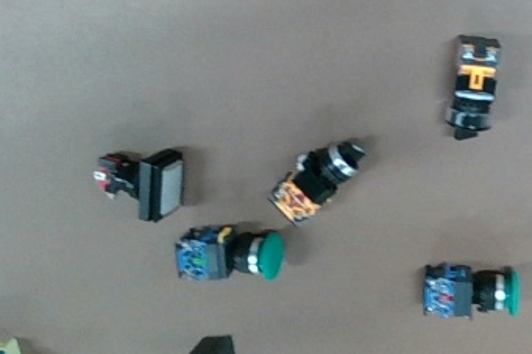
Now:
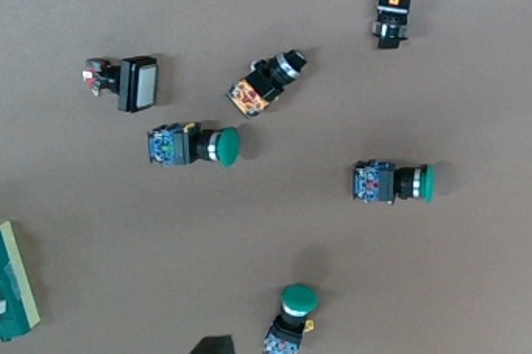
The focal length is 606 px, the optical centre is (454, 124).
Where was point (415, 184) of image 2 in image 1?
[498, 296]
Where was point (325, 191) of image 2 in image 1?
[387, 299]
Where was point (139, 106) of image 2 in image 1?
[164, 213]
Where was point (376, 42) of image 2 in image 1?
[451, 131]
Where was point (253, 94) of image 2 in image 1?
[301, 197]
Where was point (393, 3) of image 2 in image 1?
[475, 88]
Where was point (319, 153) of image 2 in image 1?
[379, 257]
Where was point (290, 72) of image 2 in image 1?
[346, 170]
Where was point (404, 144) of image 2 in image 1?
[483, 244]
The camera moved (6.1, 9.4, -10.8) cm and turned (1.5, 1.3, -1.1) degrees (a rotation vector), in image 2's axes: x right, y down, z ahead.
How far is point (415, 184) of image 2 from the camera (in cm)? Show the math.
In image 1: (498, 296)
Lens distortion: small
Corrected for the turn = (498, 296) rotated by (-1.5, -1.3, 1.1) degrees = (481, 314)
Parallax in y = 314 - 184 = 130 px
Pixels from centre = 314 - 124 = 190 px
Depth = (focal length * move down - pixels from centre * move ahead) / parallax = (606 * 9.4 - 190 * (-10.8)) / 130 = (5696.4 - (-2052)) / 130 = 7748.4 / 130 = 59.6 cm
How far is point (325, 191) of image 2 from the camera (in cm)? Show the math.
In image 1: (387, 299)
Lens distortion: small
Corrected for the turn = (387, 299) rotated by (-1.5, -1.3, 1.1) degrees = (369, 315)
Parallax in y = 315 - 191 = 124 px
Pixels from centre = 315 - 124 = 191 px
Depth = (focal length * move down - pixels from centre * move ahead) / parallax = (606 * 9.4 - 191 * (-10.8)) / 124 = (5696.4 - (-2062.8)) / 124 = 7759.2 / 124 = 62.6 cm
